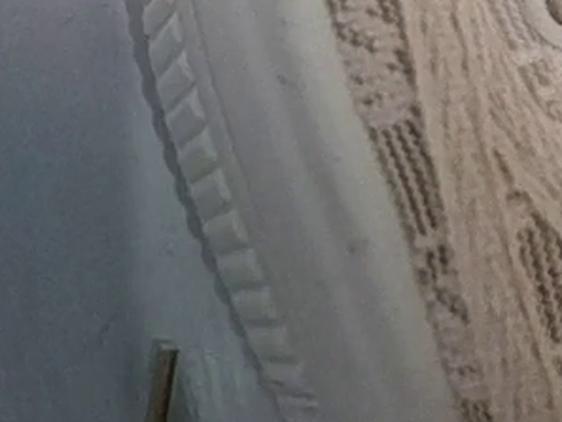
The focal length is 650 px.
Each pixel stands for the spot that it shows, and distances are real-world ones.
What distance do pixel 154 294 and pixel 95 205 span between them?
16 millimetres

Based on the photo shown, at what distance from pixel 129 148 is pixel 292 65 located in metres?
0.043

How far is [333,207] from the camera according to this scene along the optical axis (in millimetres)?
58

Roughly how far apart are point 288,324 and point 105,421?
0.037 metres

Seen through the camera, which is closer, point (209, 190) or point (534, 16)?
point (534, 16)

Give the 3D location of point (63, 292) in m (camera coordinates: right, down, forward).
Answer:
(-0.031, 0.012, 0.089)

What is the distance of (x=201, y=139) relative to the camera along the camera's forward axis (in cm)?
8.4

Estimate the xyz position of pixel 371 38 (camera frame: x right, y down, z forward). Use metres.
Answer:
(0.008, -0.015, 0.055)

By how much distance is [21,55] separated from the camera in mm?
91

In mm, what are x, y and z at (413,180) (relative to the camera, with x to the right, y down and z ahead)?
(11, -3, 54)

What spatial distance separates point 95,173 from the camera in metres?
0.092

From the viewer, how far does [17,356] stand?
8.6 centimetres

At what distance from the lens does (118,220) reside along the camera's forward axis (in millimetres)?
92

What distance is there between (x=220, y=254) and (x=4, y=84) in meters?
0.042

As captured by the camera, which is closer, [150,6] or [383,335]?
[383,335]

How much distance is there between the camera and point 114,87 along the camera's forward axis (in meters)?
0.094

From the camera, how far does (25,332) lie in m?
0.087

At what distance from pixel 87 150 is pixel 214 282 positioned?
0.027m

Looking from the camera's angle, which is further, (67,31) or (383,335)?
(67,31)

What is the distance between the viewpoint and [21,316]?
8.7 cm
